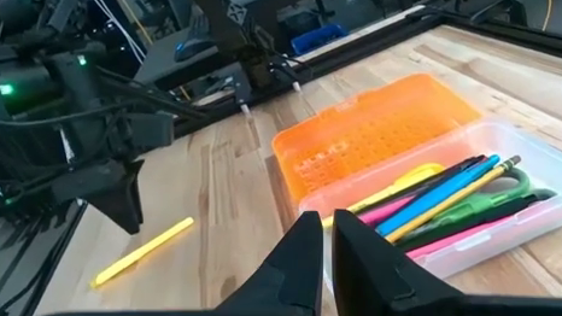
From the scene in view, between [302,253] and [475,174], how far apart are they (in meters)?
0.31

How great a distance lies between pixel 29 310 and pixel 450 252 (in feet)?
1.55

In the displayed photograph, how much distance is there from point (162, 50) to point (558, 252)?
1.26 m

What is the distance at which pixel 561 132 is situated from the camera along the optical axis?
379mm

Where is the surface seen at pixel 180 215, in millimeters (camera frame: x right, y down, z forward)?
(-134, 76, 521)

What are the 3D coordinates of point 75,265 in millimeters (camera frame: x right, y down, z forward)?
(-271, 142, 512)

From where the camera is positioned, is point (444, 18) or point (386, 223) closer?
point (386, 223)

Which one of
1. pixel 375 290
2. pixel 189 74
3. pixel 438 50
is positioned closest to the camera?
pixel 375 290

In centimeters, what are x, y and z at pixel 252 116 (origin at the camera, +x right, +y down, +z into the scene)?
(-5.2, -7.6, 71.8)

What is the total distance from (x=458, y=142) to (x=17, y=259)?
307.4 centimetres

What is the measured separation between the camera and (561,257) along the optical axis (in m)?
0.27

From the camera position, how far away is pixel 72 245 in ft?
1.85

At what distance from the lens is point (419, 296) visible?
59 mm

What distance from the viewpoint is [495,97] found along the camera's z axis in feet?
1.56

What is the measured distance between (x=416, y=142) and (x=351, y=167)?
79 millimetres

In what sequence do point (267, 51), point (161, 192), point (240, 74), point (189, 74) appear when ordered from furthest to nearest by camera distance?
point (189, 74) → point (240, 74) → point (267, 51) → point (161, 192)

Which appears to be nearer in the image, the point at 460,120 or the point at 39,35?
the point at 39,35

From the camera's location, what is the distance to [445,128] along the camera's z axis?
44.6 centimetres

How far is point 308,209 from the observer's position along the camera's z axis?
0.39 metres

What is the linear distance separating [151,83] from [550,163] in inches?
37.20

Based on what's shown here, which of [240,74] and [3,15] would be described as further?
[240,74]

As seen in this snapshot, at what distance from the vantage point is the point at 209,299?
1.215ft

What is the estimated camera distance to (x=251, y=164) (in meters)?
0.57
